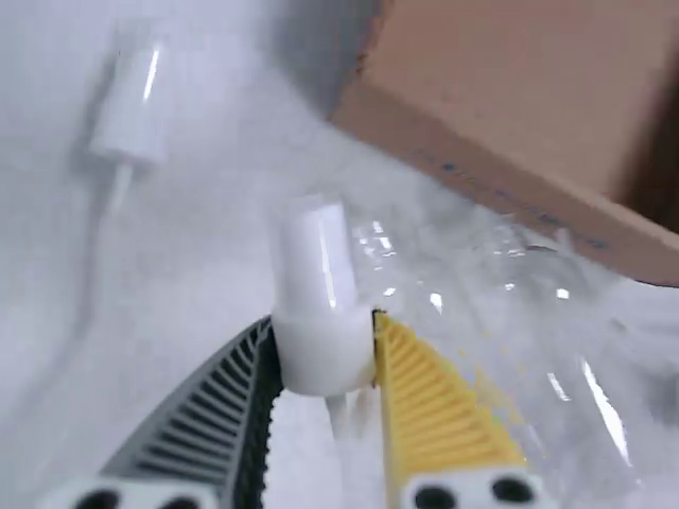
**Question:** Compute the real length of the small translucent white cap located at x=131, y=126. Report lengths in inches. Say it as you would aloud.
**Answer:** Two inches

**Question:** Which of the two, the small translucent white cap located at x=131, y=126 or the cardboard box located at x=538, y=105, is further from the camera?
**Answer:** The cardboard box

